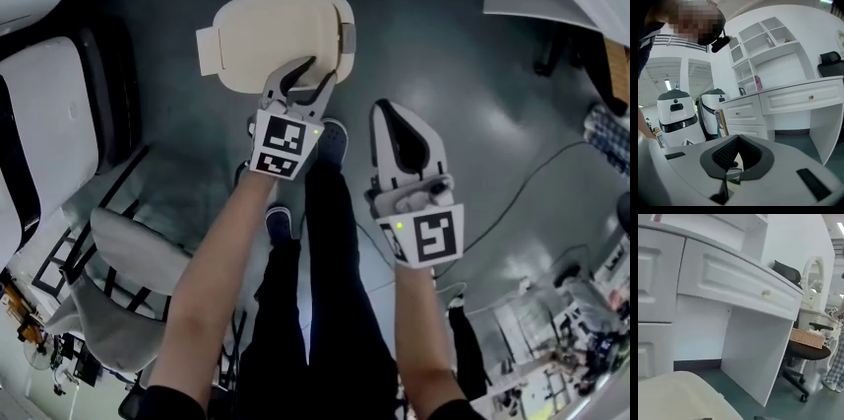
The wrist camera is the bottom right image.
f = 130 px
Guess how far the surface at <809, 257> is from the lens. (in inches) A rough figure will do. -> 68 inches
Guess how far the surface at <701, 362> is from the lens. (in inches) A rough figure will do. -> 40 inches
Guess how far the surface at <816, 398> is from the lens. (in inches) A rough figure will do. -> 36 inches
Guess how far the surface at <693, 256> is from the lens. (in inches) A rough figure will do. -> 13 inches
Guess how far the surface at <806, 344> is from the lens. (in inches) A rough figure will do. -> 34 inches
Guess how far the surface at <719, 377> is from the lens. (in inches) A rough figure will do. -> 38 inches
